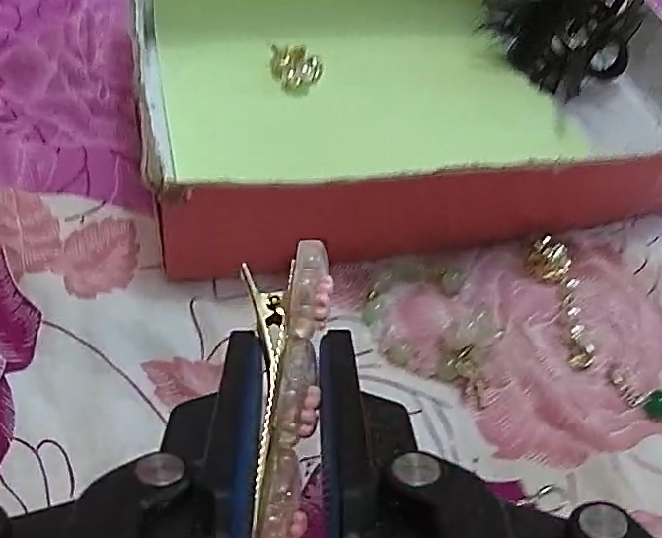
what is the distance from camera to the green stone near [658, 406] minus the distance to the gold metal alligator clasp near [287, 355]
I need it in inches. 2.8 in
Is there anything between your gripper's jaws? Yes, there is a decorated hair clip between them.
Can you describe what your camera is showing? My gripper is holding a gold hair clip with pink and clear decorations in front of an open red box with a pale green inside, with jewelry lying on the floral fabric around it.
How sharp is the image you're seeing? Somewhat soft and slightly blurry.
